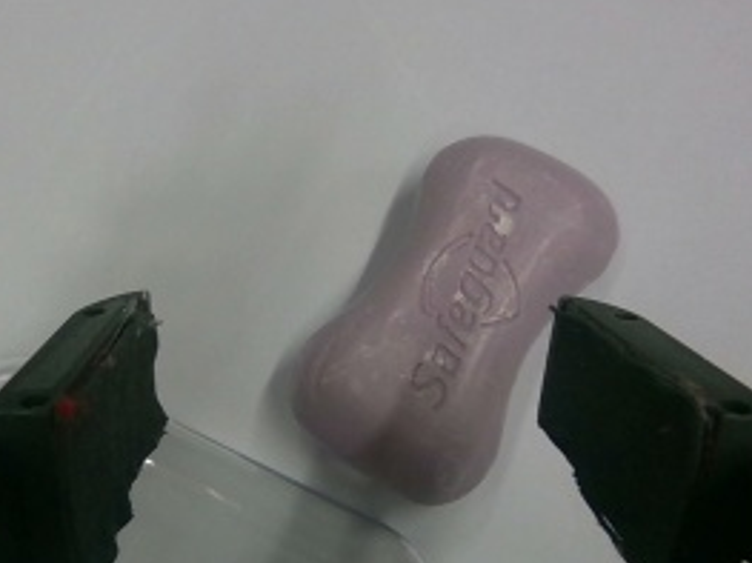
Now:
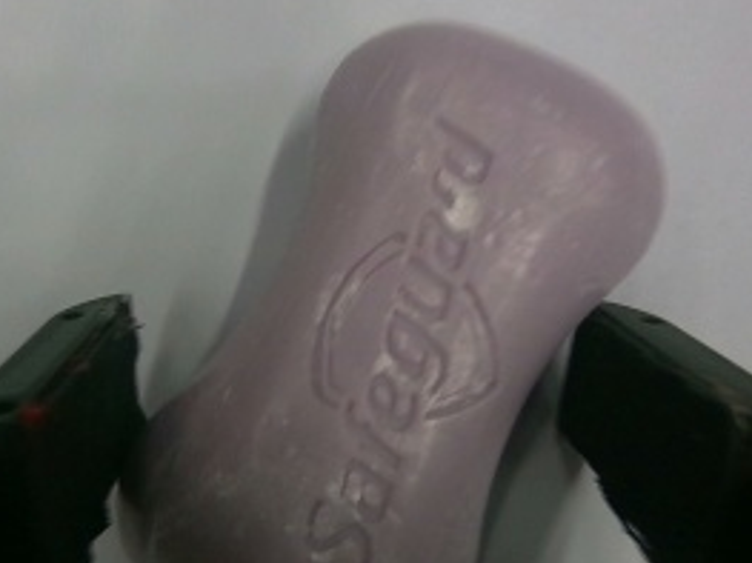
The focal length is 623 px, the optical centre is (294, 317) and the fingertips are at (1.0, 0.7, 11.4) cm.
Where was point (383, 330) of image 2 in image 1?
[458, 280]
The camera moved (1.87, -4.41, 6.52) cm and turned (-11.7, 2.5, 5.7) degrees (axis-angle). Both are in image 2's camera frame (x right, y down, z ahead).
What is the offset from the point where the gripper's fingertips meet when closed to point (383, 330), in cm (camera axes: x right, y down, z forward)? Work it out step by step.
Match in image 1: (458, 280)
Lens distortion: small
With the camera's turn undone = (458, 280) rotated by (11.7, -2.5, -5.7) degrees = (424, 135)
Shift in y = 135 - 330 = -195 px
Pixels from centre = 135 - 317 = -182 px
Depth = (focal length * move down - pixels from centre * move ahead) / shift = (623 * (-4.41) - (-182) * 6.52) / (-195) = (-2747.43 - (-1186.64)) / (-195) = -1560.79 / (-195) = 8.0 cm
Right of the camera = (x - centre x) * depth / focal length = (383 - 294) * 8.0 / 623 = 1.1 cm
Down from the camera = (y - centre y) * depth / focal length = (330 - 317) * 8.0 / 623 = 0.2 cm
From the fingertips = (right, down, depth) - fingertips = (1.1, 0.2, 8.0) - (1.0, 0.7, 11.4) = (0.1, -0.5, -3.4) cm
If I closed now, would that point be between the fingertips? maybe
